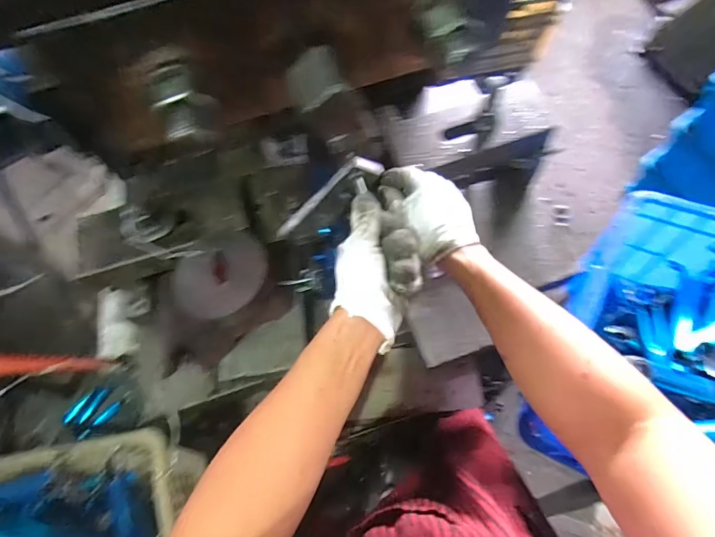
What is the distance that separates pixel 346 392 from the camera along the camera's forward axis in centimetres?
32.2

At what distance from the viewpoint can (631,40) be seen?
6.278 ft

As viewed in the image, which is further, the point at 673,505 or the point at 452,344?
the point at 452,344

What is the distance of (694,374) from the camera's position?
478mm

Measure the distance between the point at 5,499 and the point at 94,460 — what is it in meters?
0.116

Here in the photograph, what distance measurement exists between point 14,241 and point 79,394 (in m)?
0.479

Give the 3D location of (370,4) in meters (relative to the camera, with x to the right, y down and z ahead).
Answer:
(0.007, -0.148, 0.230)

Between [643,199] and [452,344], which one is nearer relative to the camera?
[452,344]

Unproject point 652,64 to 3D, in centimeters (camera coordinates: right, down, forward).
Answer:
(129.3, -89.3, 180.4)

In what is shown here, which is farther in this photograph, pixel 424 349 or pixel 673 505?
pixel 424 349

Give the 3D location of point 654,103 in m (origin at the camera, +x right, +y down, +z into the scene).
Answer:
(1.313, -0.730, 1.816)

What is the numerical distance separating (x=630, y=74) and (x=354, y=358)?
7.233ft

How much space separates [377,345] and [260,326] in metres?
0.203

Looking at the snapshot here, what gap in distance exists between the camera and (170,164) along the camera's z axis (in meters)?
0.688

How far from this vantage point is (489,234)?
597mm

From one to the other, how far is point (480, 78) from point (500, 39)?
4.62 inches

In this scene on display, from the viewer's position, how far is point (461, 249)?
381 millimetres

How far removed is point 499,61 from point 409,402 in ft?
3.738

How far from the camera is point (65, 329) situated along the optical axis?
1300 millimetres

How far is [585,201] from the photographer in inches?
61.74

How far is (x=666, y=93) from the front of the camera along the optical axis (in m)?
1.787

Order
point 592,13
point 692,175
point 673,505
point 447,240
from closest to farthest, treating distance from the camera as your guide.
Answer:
point 673,505 < point 447,240 < point 692,175 < point 592,13

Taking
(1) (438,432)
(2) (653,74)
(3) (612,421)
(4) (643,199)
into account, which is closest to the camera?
(3) (612,421)
